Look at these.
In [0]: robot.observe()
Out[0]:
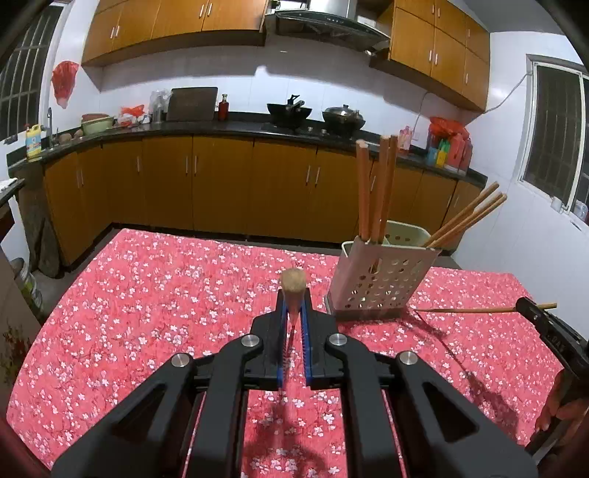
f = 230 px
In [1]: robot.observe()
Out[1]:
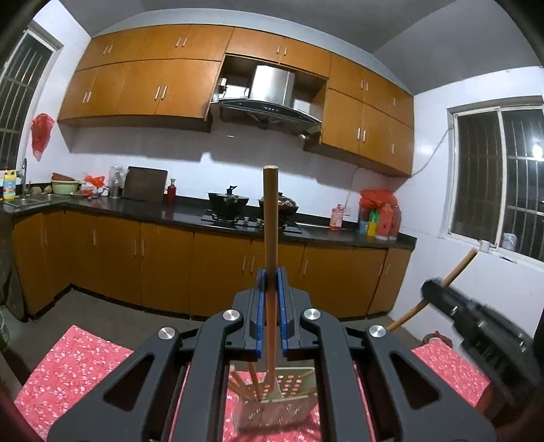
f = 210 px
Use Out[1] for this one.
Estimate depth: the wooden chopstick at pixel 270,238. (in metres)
0.10 meters
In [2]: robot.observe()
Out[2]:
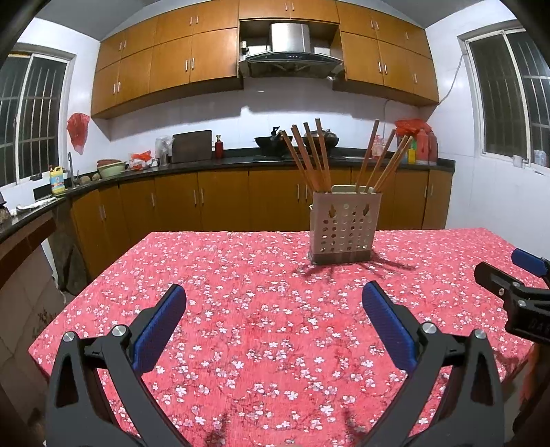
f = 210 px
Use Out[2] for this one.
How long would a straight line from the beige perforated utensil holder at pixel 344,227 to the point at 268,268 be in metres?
0.16 meters
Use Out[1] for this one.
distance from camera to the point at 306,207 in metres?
1.99 meters
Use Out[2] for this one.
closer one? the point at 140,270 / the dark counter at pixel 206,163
The point at 140,270
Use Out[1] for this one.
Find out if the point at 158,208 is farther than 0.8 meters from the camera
Yes
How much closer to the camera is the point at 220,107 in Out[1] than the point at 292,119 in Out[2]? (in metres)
0.47 meters
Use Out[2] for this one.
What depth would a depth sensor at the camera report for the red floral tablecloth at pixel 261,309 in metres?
0.29 meters
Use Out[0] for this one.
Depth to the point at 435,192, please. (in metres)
1.46 meters
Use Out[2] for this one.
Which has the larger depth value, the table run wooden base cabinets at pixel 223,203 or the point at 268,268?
The table run wooden base cabinets at pixel 223,203
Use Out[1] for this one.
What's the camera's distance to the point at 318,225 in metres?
2.02 meters
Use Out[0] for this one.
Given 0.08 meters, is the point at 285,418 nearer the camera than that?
No
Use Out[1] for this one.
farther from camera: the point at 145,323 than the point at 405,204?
No
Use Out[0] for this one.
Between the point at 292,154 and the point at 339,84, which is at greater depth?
The point at 339,84
